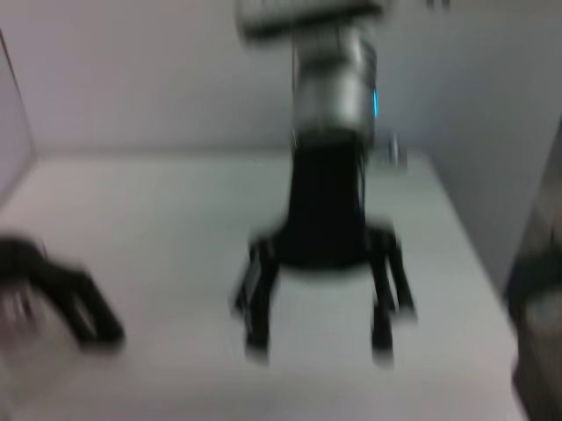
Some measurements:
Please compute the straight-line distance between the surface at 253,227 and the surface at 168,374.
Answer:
~9.9 inches
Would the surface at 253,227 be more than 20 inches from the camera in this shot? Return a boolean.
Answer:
True
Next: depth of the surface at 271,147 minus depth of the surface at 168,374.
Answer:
~13.0 inches
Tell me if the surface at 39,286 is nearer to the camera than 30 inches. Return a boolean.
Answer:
True
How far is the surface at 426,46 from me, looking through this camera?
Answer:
~29.8 inches
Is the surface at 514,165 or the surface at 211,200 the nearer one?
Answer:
The surface at 211,200
